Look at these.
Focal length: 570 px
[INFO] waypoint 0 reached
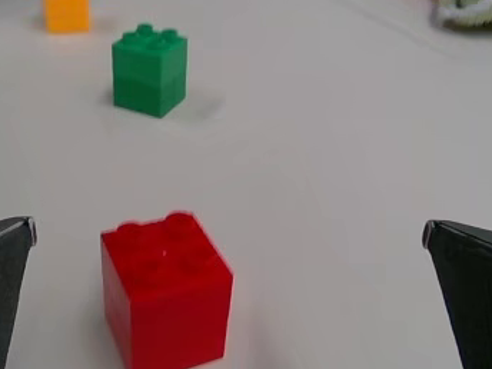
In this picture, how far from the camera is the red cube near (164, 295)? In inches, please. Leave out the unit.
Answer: 5.9
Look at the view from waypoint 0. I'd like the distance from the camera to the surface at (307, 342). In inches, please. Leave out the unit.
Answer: 7.5
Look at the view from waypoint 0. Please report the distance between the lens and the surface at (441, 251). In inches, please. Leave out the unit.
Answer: 3.8
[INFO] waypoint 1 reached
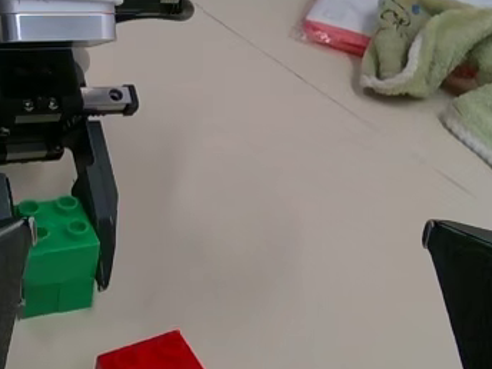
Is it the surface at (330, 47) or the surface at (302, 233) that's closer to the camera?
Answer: surface at (302, 233)
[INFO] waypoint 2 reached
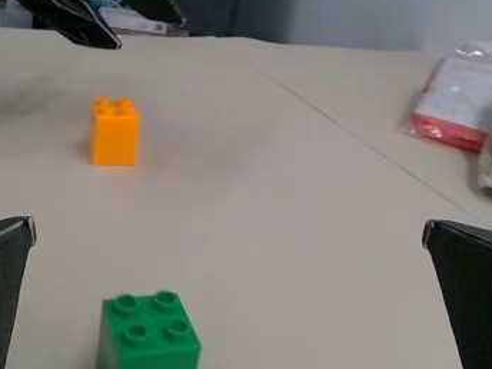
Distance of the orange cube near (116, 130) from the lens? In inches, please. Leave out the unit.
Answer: 14.7
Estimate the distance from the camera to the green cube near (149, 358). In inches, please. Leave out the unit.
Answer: 7.6
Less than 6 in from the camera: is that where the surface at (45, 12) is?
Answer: Nope
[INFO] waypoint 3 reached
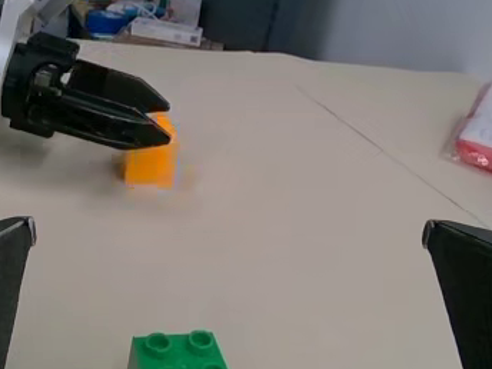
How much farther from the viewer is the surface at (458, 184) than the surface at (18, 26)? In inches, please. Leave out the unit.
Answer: 7.0
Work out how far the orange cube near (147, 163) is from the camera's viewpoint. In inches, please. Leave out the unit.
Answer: 14.5
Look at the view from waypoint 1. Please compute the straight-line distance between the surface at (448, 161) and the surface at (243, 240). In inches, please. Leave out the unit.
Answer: 8.5
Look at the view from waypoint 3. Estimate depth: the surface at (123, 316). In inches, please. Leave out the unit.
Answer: 10.1
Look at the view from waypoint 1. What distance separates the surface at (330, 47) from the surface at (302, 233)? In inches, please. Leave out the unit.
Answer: 13.3
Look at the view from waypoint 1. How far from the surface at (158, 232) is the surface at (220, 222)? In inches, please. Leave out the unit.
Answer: 1.5
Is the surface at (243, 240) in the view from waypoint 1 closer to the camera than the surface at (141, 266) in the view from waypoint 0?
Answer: Nope
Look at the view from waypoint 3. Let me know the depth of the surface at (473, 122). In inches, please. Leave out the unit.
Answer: 23.8
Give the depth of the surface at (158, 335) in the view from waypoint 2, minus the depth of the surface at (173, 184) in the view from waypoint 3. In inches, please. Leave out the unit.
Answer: -7.4
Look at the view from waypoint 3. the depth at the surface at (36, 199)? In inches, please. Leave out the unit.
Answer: 13.0
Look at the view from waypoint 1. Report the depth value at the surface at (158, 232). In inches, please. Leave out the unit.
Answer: 11.5
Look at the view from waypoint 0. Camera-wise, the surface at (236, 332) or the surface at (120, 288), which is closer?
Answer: surface at (120, 288)
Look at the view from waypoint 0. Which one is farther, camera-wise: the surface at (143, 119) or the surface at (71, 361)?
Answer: surface at (143, 119)
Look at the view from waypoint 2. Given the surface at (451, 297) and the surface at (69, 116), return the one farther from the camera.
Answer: surface at (69, 116)
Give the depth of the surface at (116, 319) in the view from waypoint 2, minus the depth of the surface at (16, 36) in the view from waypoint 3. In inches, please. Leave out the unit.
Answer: -4.9
